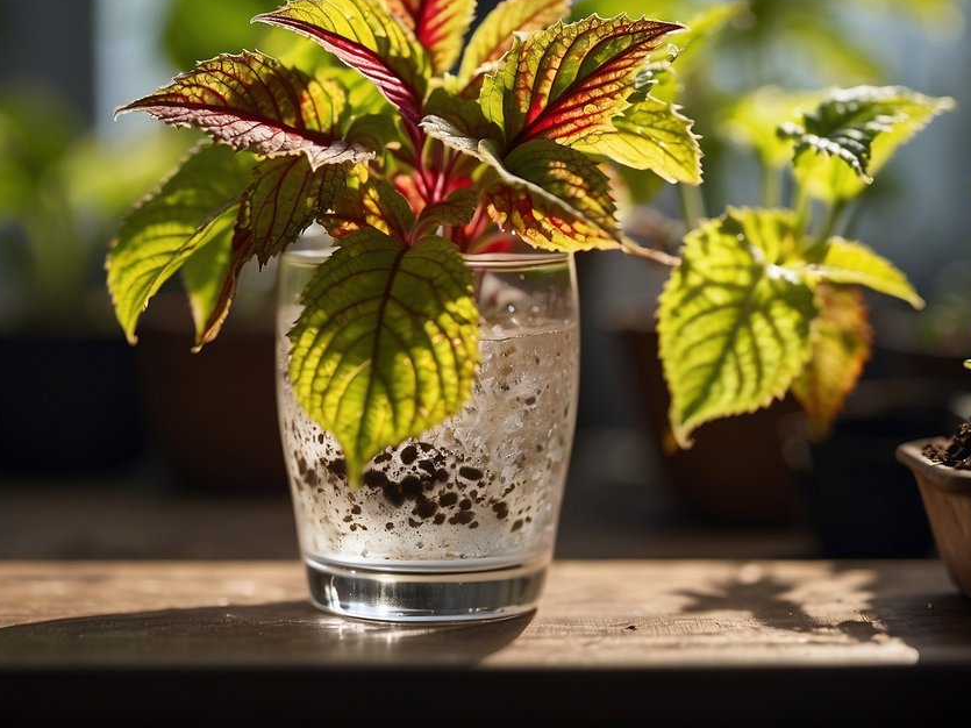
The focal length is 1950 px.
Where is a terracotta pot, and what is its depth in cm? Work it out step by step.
Position in the image: (212, 400)
Endpoints: (166, 295), (251, 491)
Span in pixels = sqrt((251 - 166)^2 + (491 - 295)^2) = 214 px
Physical span ≈ 9.6 cm
Depth = focal length * physical span / span in pixels = 1950 * 9.6 / 214 = 87.5 cm
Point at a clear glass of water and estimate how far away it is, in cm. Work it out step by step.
Position in the image: (451, 471)
Endpoints: (361, 615), (564, 255)
Span in pixels = sqrt((564 - 361)^2 + (615 - 255)^2) = 413 px
Physical span ≈ 12.4 cm
Depth = focal length * physical span / span in pixels = 1950 * 12.4 / 413 = 58.5 cm
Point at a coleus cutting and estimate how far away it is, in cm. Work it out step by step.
Position in the image: (399, 170)
Endpoints: (133, 338), (662, 21)
Span in pixels = sqrt((662 - 133)^2 + (338 - 21)^2) = 617 px
Physical span ≈ 18.0 cm
Depth = focal length * physical span / span in pixels = 1950 * 18.0 / 617 = 56.9 cm
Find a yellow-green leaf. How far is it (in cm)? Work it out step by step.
Position in the image: (384, 343)
Endpoints: (349, 482), (418, 242)
Span in pixels = sqrt((418 - 349)^2 + (482 - 242)^2) = 250 px
Physical span ≈ 6.9 cm
Depth = focal length * physical span / span in pixels = 1950 * 6.9 / 250 = 53.8 cm
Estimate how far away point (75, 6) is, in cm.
116.9
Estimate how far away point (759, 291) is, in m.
0.60
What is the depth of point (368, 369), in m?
0.54
